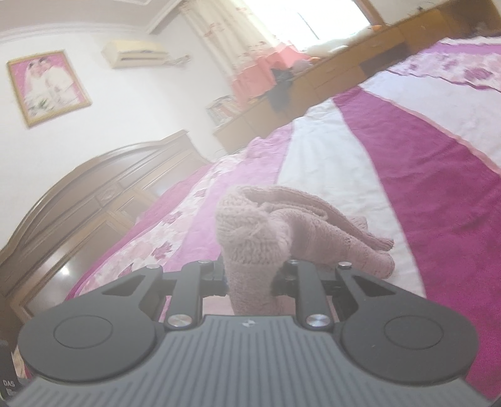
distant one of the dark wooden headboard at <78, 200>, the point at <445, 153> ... The dark wooden headboard at <78, 200>
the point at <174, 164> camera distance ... 1.7 m
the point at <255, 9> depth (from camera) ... 2.0 m
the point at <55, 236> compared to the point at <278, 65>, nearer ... The point at <55, 236>
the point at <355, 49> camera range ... 1.7 m
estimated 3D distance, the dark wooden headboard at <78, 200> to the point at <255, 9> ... 2.6 m
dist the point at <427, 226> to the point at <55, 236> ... 1.3 m
